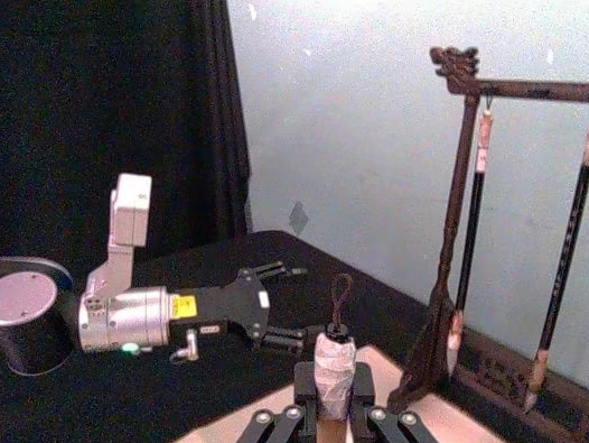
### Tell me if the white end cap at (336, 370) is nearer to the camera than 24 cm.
yes

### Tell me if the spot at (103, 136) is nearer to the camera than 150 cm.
yes

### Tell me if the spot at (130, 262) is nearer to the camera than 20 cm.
no

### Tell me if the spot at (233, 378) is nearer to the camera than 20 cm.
no

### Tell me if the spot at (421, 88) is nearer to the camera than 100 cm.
yes

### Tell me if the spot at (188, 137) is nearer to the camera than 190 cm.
yes

